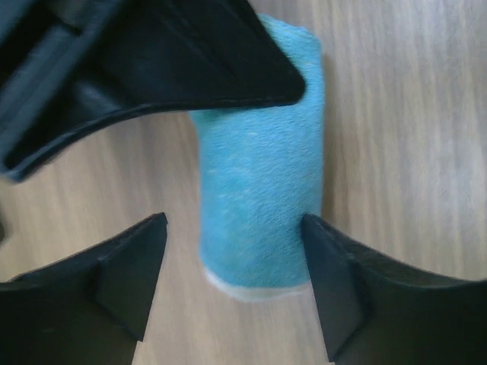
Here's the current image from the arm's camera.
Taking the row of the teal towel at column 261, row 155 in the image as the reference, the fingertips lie below it.
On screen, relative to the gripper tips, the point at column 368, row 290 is lower.
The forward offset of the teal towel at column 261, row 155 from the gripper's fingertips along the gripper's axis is 1.4 centimetres.
